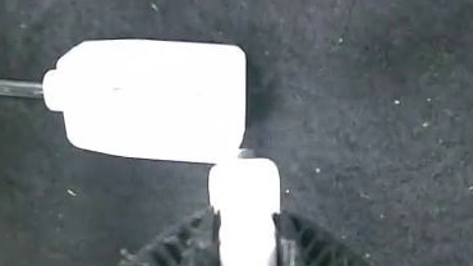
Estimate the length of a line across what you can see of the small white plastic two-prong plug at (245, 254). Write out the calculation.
Actual span ≈ 1.2 cm
Edge pixels: (219, 256), (276, 253)
Span in the image = √((276 − 219)² + (256 − 253)²) = 57 px
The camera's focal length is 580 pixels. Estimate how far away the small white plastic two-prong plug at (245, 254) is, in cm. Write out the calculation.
Distance from the camera = focal length × actual span / span in the image = 580 × 1.2 / 57 = 12.2 cm
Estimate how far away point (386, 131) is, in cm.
17.3
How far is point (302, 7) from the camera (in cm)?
15.8
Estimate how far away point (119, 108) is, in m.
0.154
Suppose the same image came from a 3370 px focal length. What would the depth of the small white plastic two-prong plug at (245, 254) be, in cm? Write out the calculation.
Distance from the camera = focal length × actual span / span in the image = 3370 × 1.2 / 57 = 70.9 cm
